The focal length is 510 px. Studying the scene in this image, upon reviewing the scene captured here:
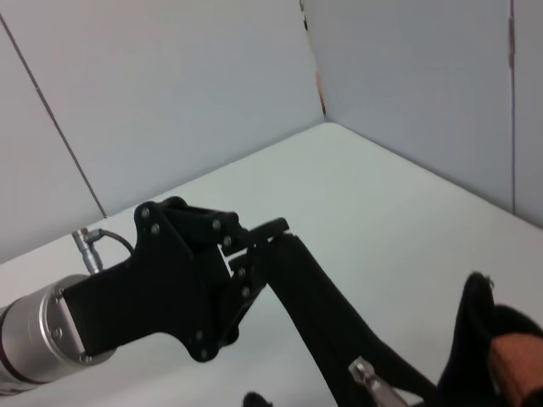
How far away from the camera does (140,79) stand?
2.396ft

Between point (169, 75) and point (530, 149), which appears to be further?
point (169, 75)

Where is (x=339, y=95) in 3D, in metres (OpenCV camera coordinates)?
(0.100, -0.175, 0.821)

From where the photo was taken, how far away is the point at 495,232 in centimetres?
55.2

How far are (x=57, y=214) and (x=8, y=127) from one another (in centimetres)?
14.6

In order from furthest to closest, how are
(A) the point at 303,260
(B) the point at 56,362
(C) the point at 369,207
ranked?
1. (C) the point at 369,207
2. (B) the point at 56,362
3. (A) the point at 303,260

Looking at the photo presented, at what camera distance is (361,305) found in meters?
0.510

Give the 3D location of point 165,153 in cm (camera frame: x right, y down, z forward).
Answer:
(-17.4, -7.9, 79.7)

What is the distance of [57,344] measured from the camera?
24.3 centimetres

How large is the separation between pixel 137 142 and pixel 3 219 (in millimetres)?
213

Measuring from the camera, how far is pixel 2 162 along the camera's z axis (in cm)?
69.2

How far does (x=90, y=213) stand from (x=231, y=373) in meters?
0.414

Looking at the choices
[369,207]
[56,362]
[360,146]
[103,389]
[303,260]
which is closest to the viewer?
[303,260]

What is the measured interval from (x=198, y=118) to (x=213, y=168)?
0.091 metres

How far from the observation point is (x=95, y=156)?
747 mm

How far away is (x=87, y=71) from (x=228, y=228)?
569mm

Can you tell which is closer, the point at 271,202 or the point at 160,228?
the point at 160,228

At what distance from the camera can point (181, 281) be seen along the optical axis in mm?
223

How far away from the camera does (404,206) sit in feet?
2.071

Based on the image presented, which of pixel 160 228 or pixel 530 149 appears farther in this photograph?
pixel 530 149

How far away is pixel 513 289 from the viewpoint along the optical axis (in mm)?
481

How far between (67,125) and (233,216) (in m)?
0.578

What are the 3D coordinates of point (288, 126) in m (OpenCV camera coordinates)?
(0.020, -0.134, 0.881)
